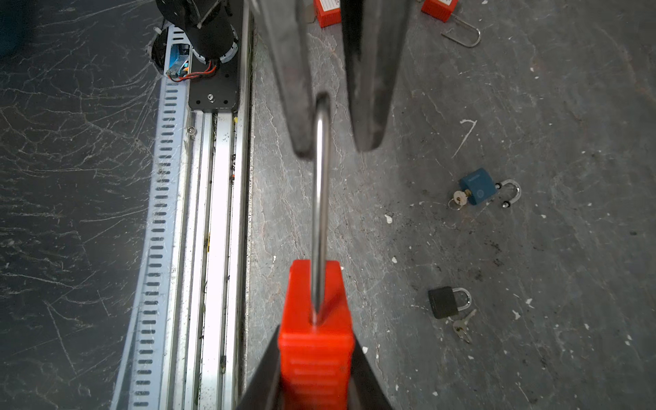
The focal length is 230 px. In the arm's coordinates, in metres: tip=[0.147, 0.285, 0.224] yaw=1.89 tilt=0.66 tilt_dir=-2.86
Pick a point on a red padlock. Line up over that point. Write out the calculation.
Red padlock: at (316, 351)
Going straight down, the gripper lands at: (306, 278)
Gap right in the picture ≈ 0.001 m
Gap up in the picture ≈ 0.008 m, after correcting for the viewing angle (in raw pixels, the point is below the landing spot)
Picture right, in the arm's axes = (cos(yaw), sin(yaw)) = (cos(1.89), sin(1.89)) = (-0.314, 0.949)
Picture up, in the arm's axes = (-sin(yaw), cos(yaw)) = (-0.949, -0.314)
Move = gap right * picture right + gap up * picture up = 0.001 * (-0.314, 0.949) + 0.008 * (-0.949, -0.314) = (-0.008, -0.002) m
Goal = tip + move = (0.147, 0.285) + (-0.008, -0.002) = (0.139, 0.283) m
Distance to move = sqrt((-0.008)^2 + (-0.002)^2) = 0.008 m
Already lined up (within 0.02 m)? 0.008 < 0.02, so yes
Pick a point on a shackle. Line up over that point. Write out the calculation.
Shackle: at (321, 198)
Going straight down, the gripper lands at: (306, 278)
Gap right in the picture ≈ 0.002 m
Gap up in the picture ≈ 0.044 m
Picture right, in the arm's axes = (cos(yaw), sin(yaw)) = (cos(1.89), sin(1.89)) = (-0.314, 0.949)
Picture up, in the arm's axes = (-sin(yaw), cos(yaw)) = (-0.949, -0.314)
Move = gap right * picture right + gap up * picture up = 0.002 * (-0.314, 0.949) + 0.044 * (-0.949, -0.314) = (-0.042, -0.012) m
Goal = tip + move = (0.147, 0.285) + (-0.042, -0.012) = (0.105, 0.273) m
Distance to move = sqrt((-0.042)^2 + (-0.012)^2) = 0.044 m
Already lined up (within 0.02 m)? 0.044 >= 0.02, so no
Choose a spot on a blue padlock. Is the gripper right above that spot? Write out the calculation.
Blue padlock: at (477, 186)
Going straight down, the gripper lands at: (306, 278)
Gap right in the picture ≈ 0.233 m
Gap up in the picture ≈ 0.112 m
Picture right, in the arm's axes = (cos(yaw), sin(yaw)) = (cos(1.89), sin(1.89)) = (-0.314, 0.949)
Picture up, in the arm's axes = (-sin(yaw), cos(yaw)) = (-0.949, -0.314)
Move = gap right * picture right + gap up * picture up = 0.233 * (-0.314, 0.949) + 0.112 * (-0.949, -0.314) = (-0.179, 0.186) m
Goal = tip + move = (0.147, 0.285) + (-0.179, 0.186) = (-0.032, 0.471) m
Distance to move = sqrt((-0.179)^2 + 0.186^2) = 0.258 m
Lined up (within 0.02 m)? 0.258 >= 0.02, so no
